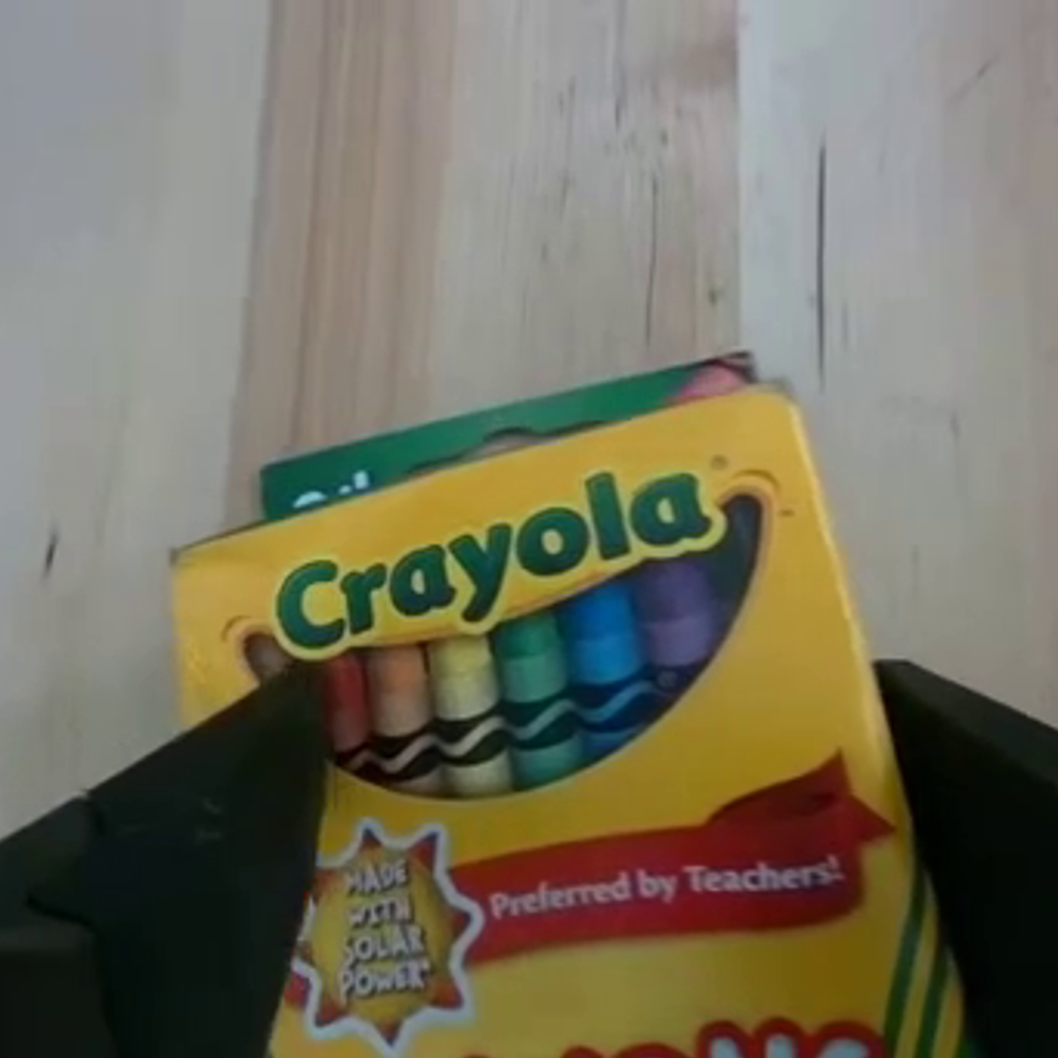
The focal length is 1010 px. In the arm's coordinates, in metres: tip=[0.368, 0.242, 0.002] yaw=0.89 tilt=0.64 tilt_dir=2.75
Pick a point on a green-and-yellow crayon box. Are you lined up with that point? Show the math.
Green-and-yellow crayon box: pixel (626, 923)
Going straight down, the gripper lands at: (625, 723)
Gap right in the image ≈ 0.002 m
Gap up in the image ≈ -0.019 m
Image right, in the arm's axes = (cos(yaw), sin(yaw)) = (cos(0.89), sin(0.89)) = (0.629, 0.777)
Image up, in the arm's axes = (-sin(yaw), cos(yaw)) = (-0.777, 0.629)
Move = gap right × image right + gap up × image up = 0.002 × (0.629, 0.777) + (-0.019) × (-0.777, 0.629) = (0.016, -0.010) m
Target = tip + move = (0.368, 0.242) + (0.016, -0.010) = (0.384, 0.232) m
Distance to move = √(0.016² + (-0.010)²) = 0.019 m
Lined up (within 0.02 m)? 0.019 < 0.02, so yes
